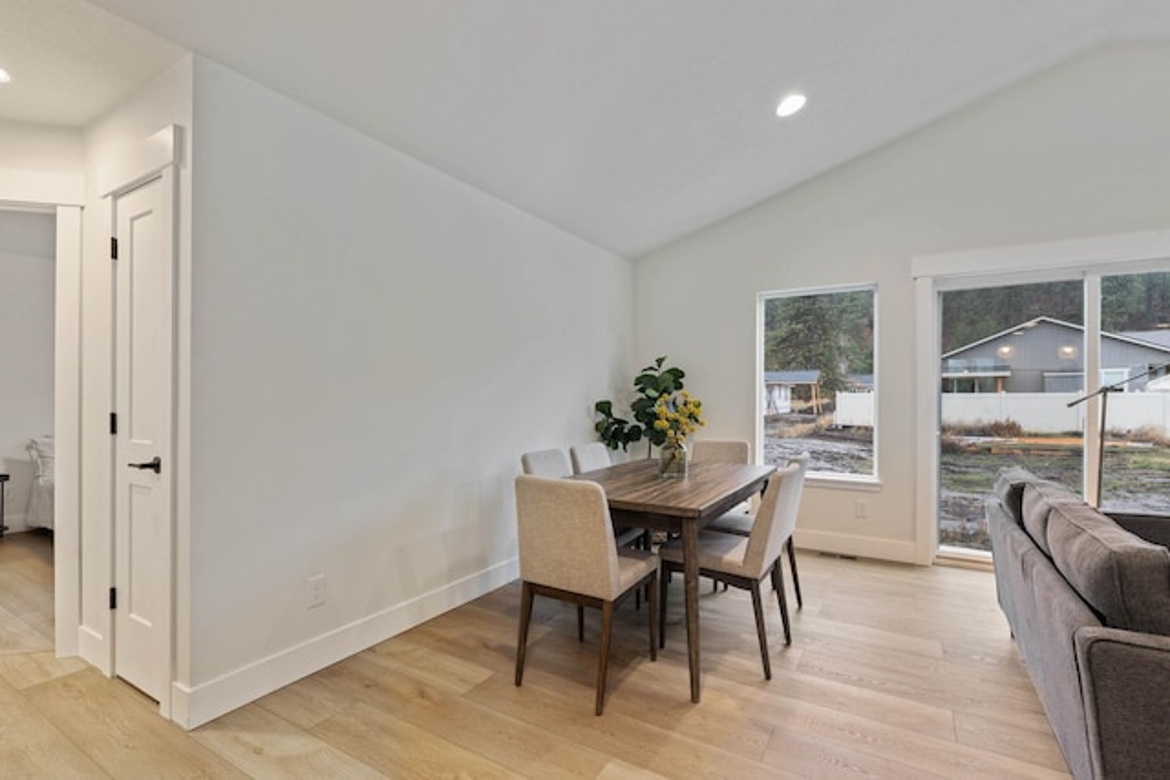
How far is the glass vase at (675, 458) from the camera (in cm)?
299.2
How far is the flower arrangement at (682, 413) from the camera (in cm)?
298.2
